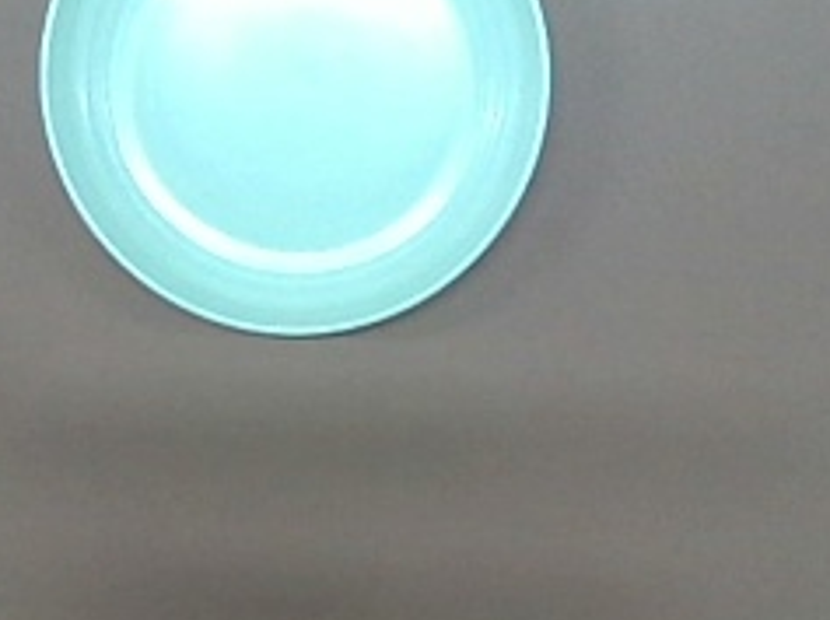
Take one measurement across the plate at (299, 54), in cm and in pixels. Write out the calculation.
Actual size ≈ 19.6 cm
Edge pixels: (43, 77), (548, 77)
Size in the image = 548 - 43 = 505 px
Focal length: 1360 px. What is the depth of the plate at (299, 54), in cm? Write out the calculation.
Distance = focal length · actual size / size in the image = 1360 · 19.6 / 505 = 52.8 cm
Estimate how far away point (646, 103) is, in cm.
54.1
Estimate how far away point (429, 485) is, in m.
0.569
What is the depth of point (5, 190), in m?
0.563
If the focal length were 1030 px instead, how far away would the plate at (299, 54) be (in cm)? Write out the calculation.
Distance = focal length · actual size / size in the image = 1030 · 19.6 / 505 = 40.0 cm
